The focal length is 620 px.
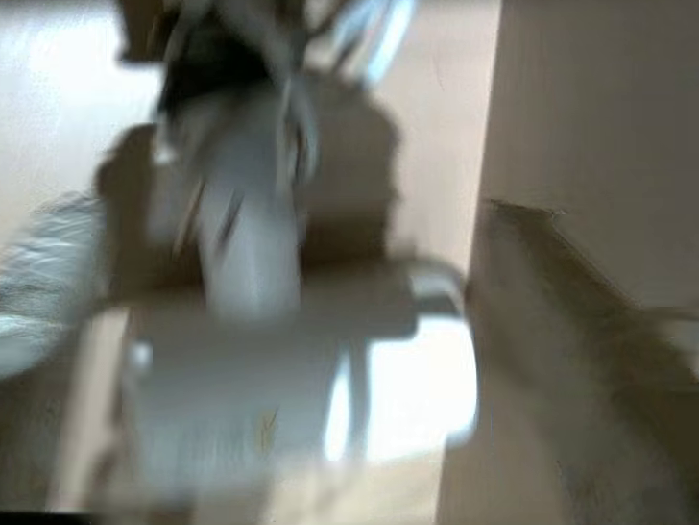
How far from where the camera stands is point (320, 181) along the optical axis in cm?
23.4

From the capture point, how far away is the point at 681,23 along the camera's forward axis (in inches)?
5.99

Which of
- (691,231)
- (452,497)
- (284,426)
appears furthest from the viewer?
(452,497)

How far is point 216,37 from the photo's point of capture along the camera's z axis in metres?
0.159

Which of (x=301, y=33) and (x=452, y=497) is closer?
(x=301, y=33)

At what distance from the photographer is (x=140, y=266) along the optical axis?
20.9 cm

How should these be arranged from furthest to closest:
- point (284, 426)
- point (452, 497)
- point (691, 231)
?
point (452, 497) > point (284, 426) > point (691, 231)

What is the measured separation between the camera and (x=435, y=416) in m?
0.218

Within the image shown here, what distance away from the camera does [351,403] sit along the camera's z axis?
0.207m

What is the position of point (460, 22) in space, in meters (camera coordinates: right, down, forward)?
(0.037, -0.083, 0.223)

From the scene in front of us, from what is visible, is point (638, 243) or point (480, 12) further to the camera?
point (480, 12)

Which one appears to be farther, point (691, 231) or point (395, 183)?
point (395, 183)

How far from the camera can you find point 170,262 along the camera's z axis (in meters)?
0.211

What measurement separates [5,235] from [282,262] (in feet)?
0.339

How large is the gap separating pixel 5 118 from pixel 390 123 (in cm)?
13.5

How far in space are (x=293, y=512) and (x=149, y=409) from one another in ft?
0.477

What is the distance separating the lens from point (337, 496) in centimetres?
30.5

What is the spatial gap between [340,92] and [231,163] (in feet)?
0.236

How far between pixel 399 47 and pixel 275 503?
0.694 ft

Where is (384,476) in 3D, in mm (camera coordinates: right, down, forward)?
(15, 103, 307)

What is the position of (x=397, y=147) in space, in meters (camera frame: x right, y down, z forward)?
(0.017, -0.043, 0.237)

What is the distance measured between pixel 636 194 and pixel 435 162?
0.279ft

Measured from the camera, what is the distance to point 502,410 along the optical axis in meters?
0.243
